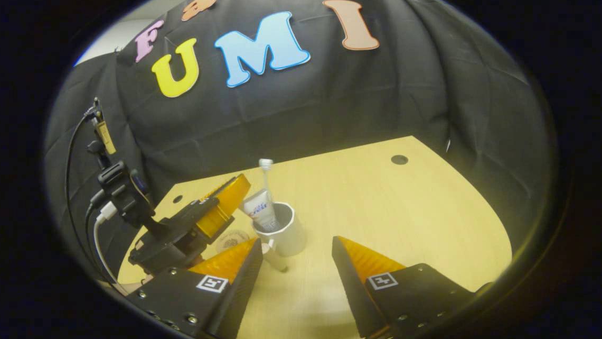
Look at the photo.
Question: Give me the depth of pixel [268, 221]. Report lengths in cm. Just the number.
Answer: 23.5

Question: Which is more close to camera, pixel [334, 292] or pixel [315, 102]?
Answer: pixel [334, 292]

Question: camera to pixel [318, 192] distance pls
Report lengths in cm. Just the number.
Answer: 42.5

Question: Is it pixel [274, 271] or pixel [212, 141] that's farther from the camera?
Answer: pixel [212, 141]

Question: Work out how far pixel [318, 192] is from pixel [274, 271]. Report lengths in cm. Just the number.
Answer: 24.1

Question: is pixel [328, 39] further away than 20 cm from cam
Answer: yes

